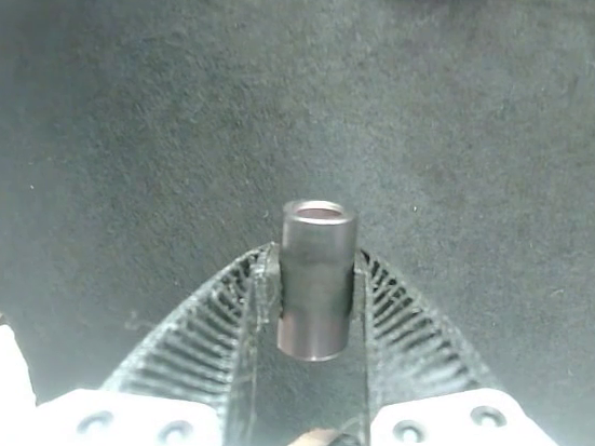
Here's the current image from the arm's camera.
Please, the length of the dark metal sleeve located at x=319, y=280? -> around 41 mm
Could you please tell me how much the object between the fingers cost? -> I'm afraid its price can't be told from the photo.
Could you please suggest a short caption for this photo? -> Metal cylinder held by gripper fingers
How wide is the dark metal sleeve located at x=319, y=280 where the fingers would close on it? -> I'd put it at 18 mm.
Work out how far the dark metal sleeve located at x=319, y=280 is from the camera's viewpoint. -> It's roughly 121 mm from the lens.
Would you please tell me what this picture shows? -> Two black ribbed gripper fingers with white mounts hold a shiny, hollow metal cylinder above a dark grey surface.
